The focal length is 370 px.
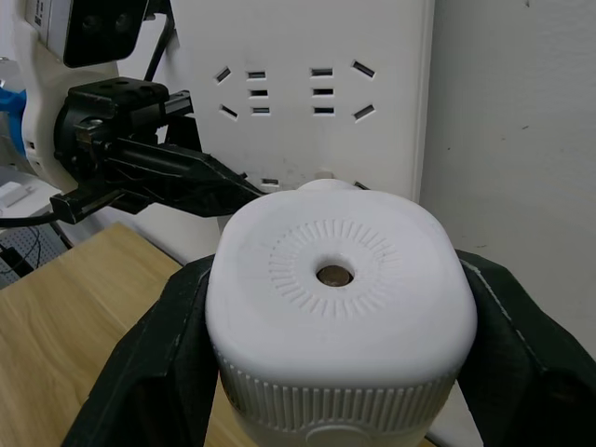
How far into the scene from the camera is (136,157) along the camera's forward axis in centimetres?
15.7

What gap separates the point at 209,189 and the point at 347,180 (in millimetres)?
57

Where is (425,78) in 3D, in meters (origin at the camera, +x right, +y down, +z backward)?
(0.039, -0.045, -0.111)

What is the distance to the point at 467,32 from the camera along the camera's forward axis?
127mm

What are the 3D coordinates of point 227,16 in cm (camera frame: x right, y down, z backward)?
(-2.4, -7.1, -12.2)

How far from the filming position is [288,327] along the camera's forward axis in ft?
0.221

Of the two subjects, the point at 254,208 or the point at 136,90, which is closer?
the point at 254,208

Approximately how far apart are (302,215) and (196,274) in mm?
29

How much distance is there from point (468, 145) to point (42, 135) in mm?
185

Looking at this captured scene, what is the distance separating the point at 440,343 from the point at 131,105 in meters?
0.157

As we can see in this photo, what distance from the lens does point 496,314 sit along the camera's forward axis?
0.223 feet

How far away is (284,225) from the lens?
88 millimetres

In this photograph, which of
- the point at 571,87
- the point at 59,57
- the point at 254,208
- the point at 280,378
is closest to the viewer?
the point at 280,378

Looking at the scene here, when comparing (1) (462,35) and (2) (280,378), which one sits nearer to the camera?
(2) (280,378)

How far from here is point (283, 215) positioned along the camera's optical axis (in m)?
0.091

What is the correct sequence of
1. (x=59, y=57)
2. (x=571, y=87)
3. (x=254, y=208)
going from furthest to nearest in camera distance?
1. (x=59, y=57)
2. (x=571, y=87)
3. (x=254, y=208)

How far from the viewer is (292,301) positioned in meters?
0.072

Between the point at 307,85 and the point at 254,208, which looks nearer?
the point at 254,208

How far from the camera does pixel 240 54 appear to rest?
5.02 inches

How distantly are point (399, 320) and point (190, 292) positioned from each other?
0.138 feet

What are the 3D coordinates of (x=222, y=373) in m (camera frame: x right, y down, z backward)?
(-0.016, 0.031, -0.074)

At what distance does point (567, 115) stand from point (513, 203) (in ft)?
0.132

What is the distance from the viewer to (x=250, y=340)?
66 millimetres
